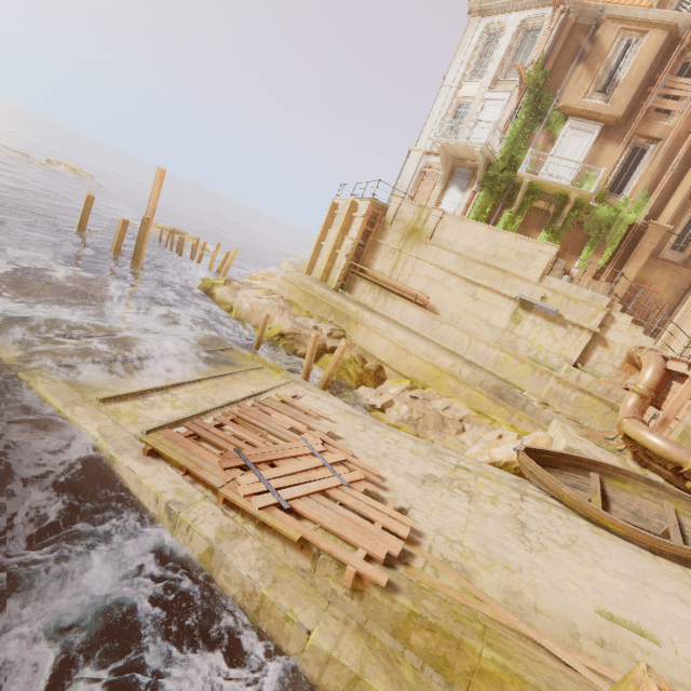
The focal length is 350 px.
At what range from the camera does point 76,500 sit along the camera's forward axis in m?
6.19

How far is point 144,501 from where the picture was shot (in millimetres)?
6090

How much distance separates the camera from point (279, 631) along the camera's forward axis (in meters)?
4.89

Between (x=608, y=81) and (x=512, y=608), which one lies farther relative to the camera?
(x=608, y=81)

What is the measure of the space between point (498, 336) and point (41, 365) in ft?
50.0

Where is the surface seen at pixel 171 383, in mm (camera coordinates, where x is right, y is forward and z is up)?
(-4720, 9352, -1037)

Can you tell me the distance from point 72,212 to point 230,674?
34345 millimetres

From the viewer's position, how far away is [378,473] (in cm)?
785

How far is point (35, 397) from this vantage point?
24.2ft

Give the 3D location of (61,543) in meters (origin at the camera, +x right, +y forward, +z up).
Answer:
(-4.58, 5.57, -3.19)

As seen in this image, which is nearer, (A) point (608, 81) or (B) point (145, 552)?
(B) point (145, 552)

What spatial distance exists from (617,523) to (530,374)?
6983 millimetres

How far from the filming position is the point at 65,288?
1327 centimetres

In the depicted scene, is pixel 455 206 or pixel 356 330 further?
pixel 455 206

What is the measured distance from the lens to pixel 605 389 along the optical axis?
1245 cm

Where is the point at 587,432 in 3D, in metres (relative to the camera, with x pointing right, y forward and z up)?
(8.25, 11.77, -2.96)

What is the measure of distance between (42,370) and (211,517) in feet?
18.4

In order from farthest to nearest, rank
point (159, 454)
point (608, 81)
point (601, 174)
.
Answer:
point (608, 81) → point (601, 174) → point (159, 454)

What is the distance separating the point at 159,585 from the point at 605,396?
46.9 feet

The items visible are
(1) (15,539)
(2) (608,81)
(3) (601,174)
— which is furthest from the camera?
(2) (608,81)

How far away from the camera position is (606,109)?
55.1ft

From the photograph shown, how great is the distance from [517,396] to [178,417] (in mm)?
11189

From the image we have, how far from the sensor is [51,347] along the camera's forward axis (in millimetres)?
9078
